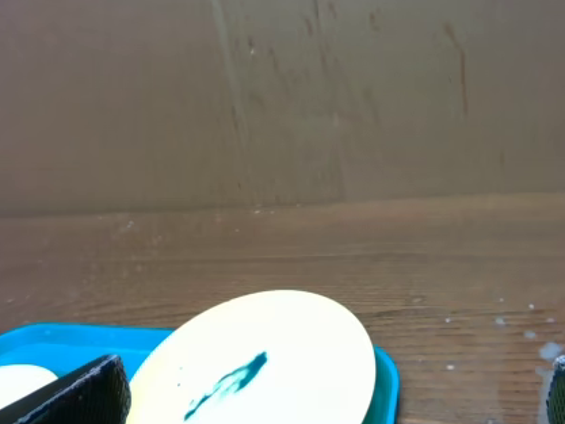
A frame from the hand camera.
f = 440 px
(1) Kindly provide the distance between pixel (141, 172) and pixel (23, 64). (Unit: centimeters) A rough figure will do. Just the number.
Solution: 24
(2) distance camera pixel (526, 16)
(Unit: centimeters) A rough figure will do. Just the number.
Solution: 47
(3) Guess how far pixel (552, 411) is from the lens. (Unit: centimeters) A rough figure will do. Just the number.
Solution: 9
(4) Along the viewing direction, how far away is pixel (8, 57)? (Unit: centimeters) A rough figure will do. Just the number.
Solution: 75
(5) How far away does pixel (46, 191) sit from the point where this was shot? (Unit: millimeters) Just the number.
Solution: 849
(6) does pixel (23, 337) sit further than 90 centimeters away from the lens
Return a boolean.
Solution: false
